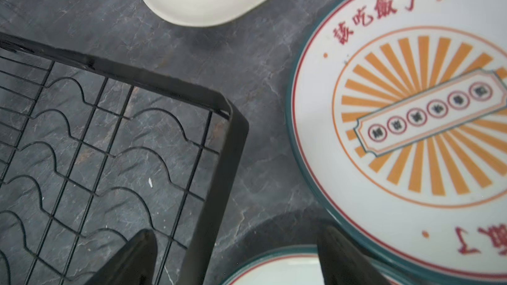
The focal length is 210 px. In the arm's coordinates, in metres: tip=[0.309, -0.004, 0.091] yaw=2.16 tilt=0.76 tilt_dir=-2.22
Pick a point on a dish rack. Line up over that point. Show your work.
Dish rack: pixel (92, 149)
Going straight down, the gripper lands at: (263, 210)
Error right in the image ≈ -0.188 m
Error up in the image ≈ 0.053 m
Image right, in the arm's axes = (cos(yaw), sin(yaw)) = (cos(2.16), sin(2.16)) = (-0.556, 0.831)
Image up, in the arm's axes = (-sin(yaw), cos(yaw)) = (-0.831, -0.556)
Move = error right × image right + error up × image up = -0.188 × (-0.556, 0.831) + 0.053 × (-0.831, -0.556) = (0.060, -0.186) m
New position = tip + move = (0.309, -0.004) + (0.060, -0.186) = (0.369, -0.190) m
Distance to move = √(0.060² + (-0.186)²) = 0.195 m
Lined up to begin with (within 0.02 m)? 0.195 ≥ 0.02, so no
